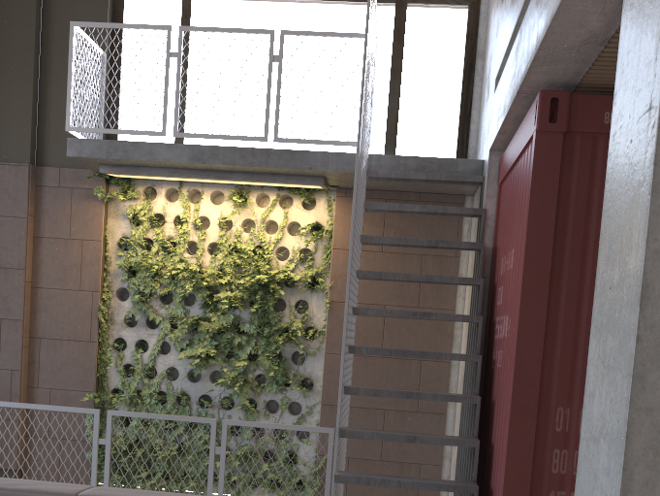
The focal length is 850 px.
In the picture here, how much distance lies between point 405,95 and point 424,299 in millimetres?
1981

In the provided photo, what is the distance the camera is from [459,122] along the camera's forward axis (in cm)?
853

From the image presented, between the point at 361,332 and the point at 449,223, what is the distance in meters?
1.32

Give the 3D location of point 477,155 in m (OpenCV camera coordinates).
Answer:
(1.39, -0.85, 8.35)

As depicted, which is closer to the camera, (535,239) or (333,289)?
(535,239)

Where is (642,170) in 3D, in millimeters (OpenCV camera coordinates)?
(820, -197, 2323)

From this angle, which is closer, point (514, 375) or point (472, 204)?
point (514, 375)

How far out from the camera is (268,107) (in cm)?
767

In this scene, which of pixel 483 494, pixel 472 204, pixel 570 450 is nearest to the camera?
pixel 570 450

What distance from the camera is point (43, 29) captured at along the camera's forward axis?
29.0 ft

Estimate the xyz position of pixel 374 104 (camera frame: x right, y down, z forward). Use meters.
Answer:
(0.43, -1.36, 8.65)

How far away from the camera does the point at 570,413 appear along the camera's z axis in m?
5.06

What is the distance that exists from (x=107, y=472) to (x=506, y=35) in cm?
437

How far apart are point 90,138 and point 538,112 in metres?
4.72

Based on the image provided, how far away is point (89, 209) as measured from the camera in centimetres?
861

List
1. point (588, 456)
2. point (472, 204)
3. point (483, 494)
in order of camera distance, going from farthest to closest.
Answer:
point (472, 204), point (483, 494), point (588, 456)

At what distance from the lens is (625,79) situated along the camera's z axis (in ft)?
8.65

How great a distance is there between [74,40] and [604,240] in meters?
6.31

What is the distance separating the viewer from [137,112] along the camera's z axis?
883 centimetres

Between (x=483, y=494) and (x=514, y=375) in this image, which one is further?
(x=483, y=494)

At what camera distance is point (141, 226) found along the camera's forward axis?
8653 mm

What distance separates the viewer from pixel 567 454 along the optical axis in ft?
16.5

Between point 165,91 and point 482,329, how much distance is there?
135 inches
